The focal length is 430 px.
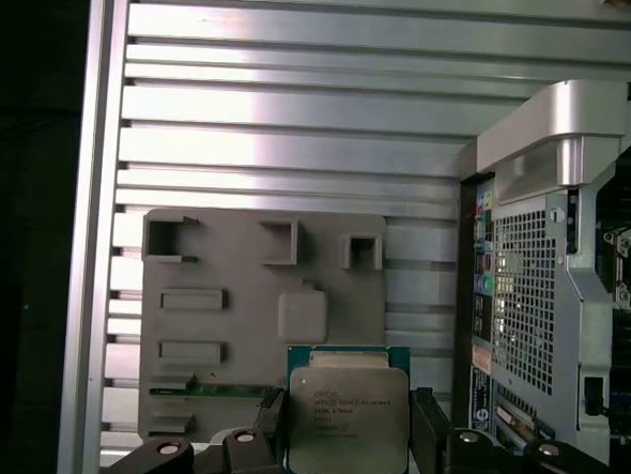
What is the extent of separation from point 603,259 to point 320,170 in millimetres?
264

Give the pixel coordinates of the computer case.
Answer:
(537,286)

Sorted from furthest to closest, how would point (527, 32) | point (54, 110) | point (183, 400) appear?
point (54, 110) → point (527, 32) → point (183, 400)

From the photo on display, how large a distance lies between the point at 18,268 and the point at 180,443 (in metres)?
1.383

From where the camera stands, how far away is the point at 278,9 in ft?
1.309

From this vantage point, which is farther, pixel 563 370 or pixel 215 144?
pixel 215 144

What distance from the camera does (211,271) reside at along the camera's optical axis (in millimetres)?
383

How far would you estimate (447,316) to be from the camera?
386mm

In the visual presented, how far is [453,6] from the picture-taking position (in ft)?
1.302

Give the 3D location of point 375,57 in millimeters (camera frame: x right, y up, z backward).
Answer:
(57, 169, -396)

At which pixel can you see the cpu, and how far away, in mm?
[349, 421], 150 mm

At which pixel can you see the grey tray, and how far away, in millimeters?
[196,257], 384 millimeters

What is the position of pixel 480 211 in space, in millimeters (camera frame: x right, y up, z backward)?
(142, 22, -362)

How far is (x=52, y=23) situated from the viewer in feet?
4.091

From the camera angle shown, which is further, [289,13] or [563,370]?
[289,13]

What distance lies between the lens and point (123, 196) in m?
0.394

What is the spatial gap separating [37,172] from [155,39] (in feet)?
3.463

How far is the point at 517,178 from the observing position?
301mm

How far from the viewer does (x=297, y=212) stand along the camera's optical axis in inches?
15.27

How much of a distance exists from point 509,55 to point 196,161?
0.311 meters
